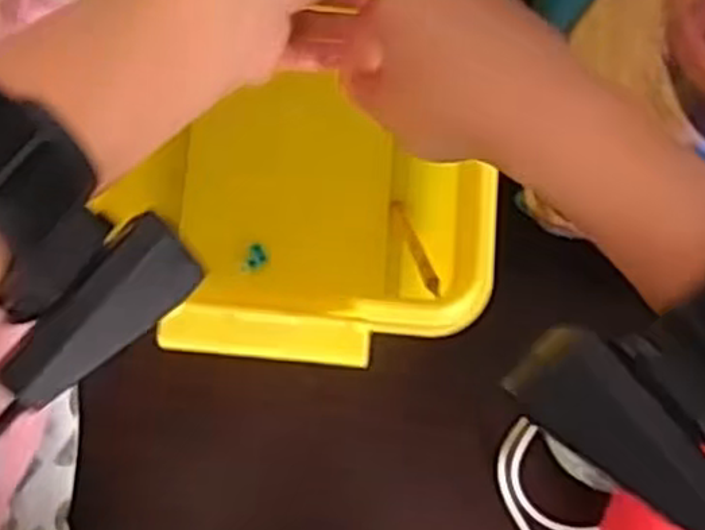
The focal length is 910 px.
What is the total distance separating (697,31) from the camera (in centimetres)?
30.3

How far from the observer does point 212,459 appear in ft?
2.20

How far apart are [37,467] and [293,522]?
9.53 inches

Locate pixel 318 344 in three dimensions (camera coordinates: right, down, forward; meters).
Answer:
(-0.015, 0.035, 0.402)

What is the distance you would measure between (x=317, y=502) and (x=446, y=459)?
10.2 centimetres

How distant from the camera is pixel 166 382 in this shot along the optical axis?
2.154 ft

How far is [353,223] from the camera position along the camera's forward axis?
574mm

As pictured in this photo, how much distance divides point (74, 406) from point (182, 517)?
7.33 inches

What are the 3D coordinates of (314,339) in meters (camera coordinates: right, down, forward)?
(-0.017, 0.033, 0.402)

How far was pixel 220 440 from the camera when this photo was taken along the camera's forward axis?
26.51 inches

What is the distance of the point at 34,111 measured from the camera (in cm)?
23.9

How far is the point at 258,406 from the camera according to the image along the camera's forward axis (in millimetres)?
682

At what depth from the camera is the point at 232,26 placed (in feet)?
0.97

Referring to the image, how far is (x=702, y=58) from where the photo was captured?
305 mm

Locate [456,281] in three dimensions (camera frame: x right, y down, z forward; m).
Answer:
(0.047, 0.007, 0.424)
